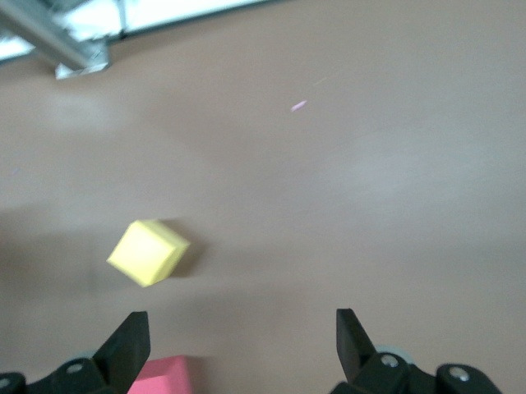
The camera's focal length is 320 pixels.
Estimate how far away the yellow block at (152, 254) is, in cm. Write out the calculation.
Actual size ≈ 8.2 cm
Endpoints: (123, 235), (173, 269)
Apparent size = √((173 - 123)² + (269 - 235)²) = 60 px
Distance = focal length × actual size / apparent size = 320 × 8.2 / 60 = 43.7 cm
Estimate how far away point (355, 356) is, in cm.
11.7
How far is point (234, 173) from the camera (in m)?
0.46
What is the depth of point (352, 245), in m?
0.44
